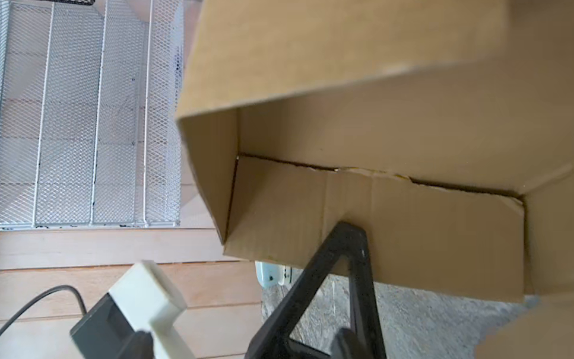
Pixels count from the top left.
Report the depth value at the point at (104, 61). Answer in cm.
60.5

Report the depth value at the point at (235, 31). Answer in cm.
6.7

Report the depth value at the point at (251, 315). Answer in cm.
71.3

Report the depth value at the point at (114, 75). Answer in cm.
61.0

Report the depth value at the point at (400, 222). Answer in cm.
21.5

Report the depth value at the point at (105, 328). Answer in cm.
19.3

